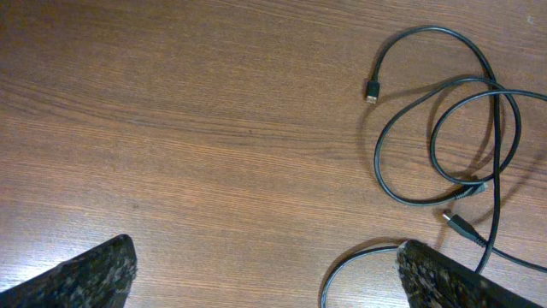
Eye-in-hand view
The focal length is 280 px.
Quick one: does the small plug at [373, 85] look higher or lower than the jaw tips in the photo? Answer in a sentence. The small plug at [373, 85] is higher in the photo.
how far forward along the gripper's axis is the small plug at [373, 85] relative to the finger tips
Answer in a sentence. Along the gripper's pointing direction, the small plug at [373, 85] lies ahead of the fingertips by 281 mm.
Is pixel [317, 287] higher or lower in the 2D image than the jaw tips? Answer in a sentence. In the 2D image, pixel [317, 287] appears lower than the jaw tips.
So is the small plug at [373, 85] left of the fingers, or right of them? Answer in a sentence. In the photo, the small plug at [373, 85] is found to the right of the gripper.
